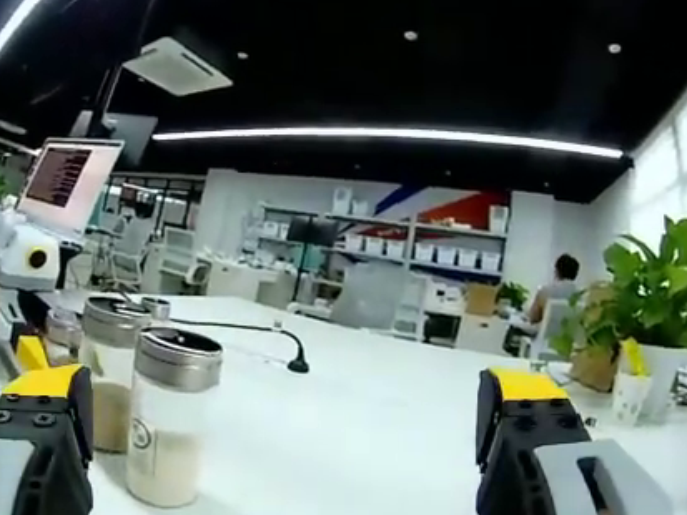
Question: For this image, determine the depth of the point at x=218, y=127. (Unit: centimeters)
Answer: ~430.1 centimeters

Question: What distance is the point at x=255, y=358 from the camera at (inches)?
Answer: ~23.4 inches

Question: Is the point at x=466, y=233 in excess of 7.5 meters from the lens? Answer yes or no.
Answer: no

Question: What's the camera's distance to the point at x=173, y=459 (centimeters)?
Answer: ~17.1 centimeters

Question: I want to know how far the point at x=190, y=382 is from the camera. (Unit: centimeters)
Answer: ~17.6 centimeters

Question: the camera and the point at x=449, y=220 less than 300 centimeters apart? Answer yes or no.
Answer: no

